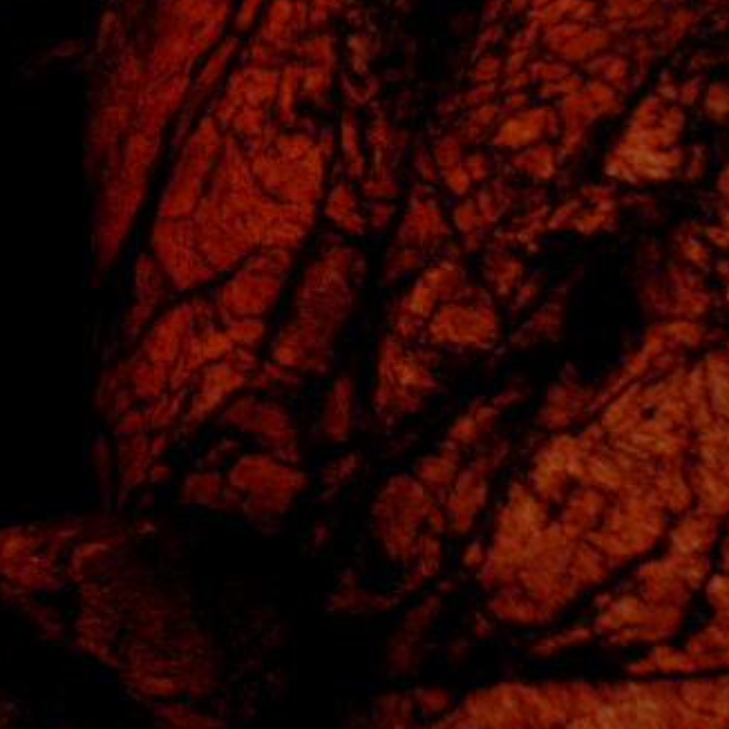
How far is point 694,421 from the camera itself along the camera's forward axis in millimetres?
8224

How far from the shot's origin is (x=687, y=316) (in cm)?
778

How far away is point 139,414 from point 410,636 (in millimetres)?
5057

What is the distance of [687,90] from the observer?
728 cm

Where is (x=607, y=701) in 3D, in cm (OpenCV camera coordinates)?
(310, 415, 966)

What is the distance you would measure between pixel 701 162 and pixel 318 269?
4.80 meters

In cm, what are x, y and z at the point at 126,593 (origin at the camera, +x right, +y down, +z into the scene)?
(-267, 250, 881)

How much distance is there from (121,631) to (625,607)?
6016 millimetres

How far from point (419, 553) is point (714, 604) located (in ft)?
12.0

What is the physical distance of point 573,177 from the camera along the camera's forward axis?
25.1 ft

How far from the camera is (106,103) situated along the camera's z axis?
13.8m

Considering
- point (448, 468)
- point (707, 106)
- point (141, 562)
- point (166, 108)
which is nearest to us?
point (707, 106)

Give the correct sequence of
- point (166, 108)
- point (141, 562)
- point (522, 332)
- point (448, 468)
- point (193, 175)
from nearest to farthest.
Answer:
point (522, 332) → point (141, 562) → point (448, 468) → point (193, 175) → point (166, 108)

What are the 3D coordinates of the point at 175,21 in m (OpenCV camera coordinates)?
(-3.31, -6.06, 11.98)

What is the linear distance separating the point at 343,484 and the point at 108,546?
2.92 meters

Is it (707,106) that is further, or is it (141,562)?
(141,562)

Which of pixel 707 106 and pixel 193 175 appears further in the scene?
pixel 193 175

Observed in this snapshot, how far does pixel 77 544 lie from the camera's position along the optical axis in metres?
9.02

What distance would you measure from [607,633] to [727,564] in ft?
5.79

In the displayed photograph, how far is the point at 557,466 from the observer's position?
29.7 feet

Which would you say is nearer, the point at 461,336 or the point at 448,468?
the point at 461,336

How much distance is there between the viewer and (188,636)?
29.6 ft

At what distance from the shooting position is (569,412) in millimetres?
8701
